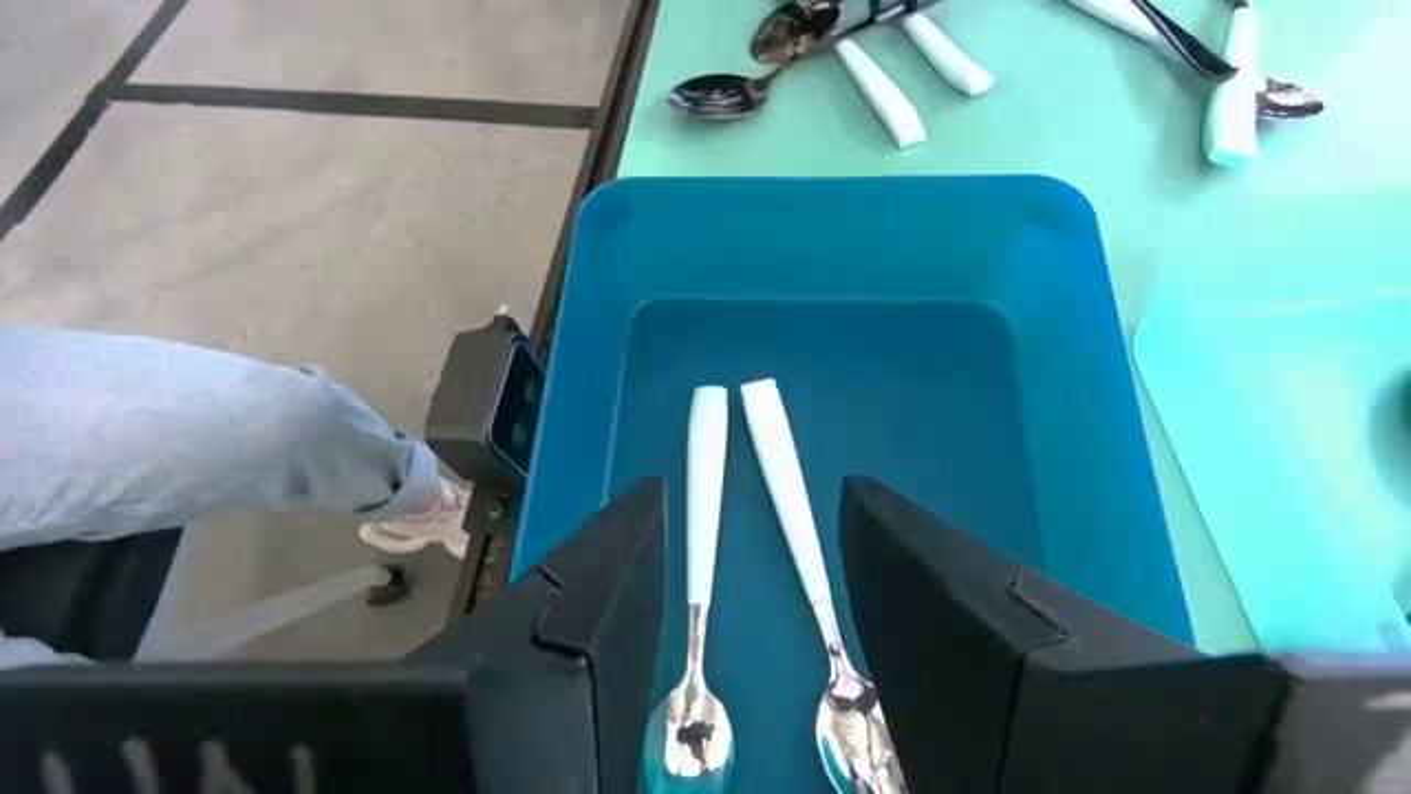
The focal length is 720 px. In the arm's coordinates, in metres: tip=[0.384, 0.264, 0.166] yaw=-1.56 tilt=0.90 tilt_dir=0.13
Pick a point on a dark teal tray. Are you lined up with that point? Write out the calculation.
Dark teal tray: at (596, 331)
Spot straight below the gripper: (802, 685)
Error right in the image ≈ -0.071 m
Error up in the image ≈ 0.126 m
Image right, in the arm's axes = (cos(yaw), sin(yaw)) = (cos(-1.56), sin(-1.56)) = (0.011, -1.000)
Image up, in the arm's axes = (-sin(yaw), cos(yaw)) = (1.000, 0.011)
Move = error right × image right + error up × image up = -0.071 × (0.011, -1.000) + 0.126 × (1.000, 0.011) = (0.125, 0.072) m
New position = tip + move = (0.384, 0.264) + (0.125, 0.072) = (0.509, 0.336) m
Distance to move = √(0.125² + 0.072²) = 0.144 m
Lined up (within 0.02 m)? 0.144 ≥ 0.02, so no
